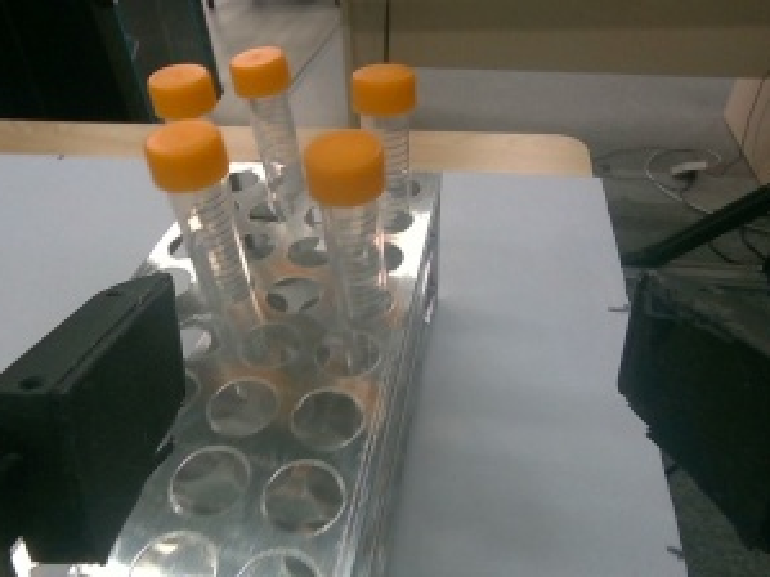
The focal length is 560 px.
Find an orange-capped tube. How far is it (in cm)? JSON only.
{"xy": [178, 83], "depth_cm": 18.1}
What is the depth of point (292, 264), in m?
0.197
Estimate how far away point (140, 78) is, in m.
1.588
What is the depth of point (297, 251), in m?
0.203
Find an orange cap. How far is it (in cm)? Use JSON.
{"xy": [346, 163], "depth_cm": 13.7}
